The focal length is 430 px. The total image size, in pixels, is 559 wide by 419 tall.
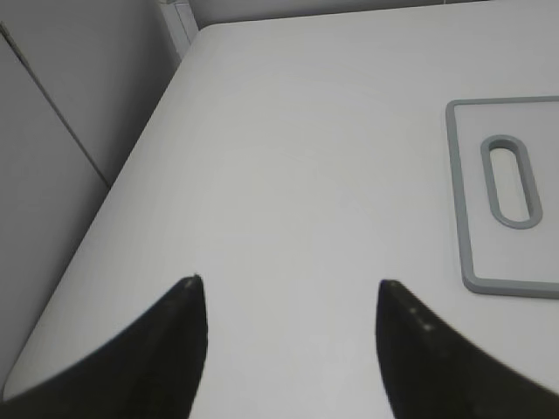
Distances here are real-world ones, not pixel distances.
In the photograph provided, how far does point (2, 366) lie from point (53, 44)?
0.304 metres

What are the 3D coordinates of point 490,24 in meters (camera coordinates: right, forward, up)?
(0.266, 0.551, 0.219)

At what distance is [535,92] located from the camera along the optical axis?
459 millimetres

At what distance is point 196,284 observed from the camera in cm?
11.2

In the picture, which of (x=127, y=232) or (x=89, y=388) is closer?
(x=89, y=388)

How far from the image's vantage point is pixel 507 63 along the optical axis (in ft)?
1.636

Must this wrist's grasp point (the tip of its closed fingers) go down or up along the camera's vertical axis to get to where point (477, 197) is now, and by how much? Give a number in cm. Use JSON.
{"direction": "up", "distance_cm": 3.1}

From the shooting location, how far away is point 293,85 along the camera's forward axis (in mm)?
549

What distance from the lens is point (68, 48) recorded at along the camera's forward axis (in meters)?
0.457

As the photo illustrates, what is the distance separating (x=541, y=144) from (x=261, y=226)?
10.89 inches

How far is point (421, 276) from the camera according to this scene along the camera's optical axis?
0.353 metres

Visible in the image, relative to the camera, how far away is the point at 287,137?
0.490 metres

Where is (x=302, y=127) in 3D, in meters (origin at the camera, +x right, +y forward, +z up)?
(0.024, 0.496, 0.080)

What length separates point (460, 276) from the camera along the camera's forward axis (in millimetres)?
346

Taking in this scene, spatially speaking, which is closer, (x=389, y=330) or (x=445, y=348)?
(x=445, y=348)

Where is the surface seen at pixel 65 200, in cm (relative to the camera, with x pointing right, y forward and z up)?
(-22.1, 44.0, -0.4)

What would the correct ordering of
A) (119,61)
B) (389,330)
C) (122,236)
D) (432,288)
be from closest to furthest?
(389,330) → (432,288) → (122,236) → (119,61)

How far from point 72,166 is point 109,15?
0.210m

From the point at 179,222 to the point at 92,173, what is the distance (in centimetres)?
13.0

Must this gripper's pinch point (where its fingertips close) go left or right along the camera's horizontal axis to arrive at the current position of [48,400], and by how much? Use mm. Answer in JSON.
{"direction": "left", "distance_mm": 37}

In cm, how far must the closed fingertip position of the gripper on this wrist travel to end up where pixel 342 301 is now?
24.2

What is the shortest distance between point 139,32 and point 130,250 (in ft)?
1.116

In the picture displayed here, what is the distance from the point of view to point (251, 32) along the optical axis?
2.146 feet

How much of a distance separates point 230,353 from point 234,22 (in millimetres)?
530

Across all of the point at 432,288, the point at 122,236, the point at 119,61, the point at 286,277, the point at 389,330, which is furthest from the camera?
the point at 119,61

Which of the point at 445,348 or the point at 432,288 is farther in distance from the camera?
the point at 432,288

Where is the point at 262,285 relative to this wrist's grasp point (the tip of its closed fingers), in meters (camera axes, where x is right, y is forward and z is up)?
(-0.019, 0.254, -0.046)
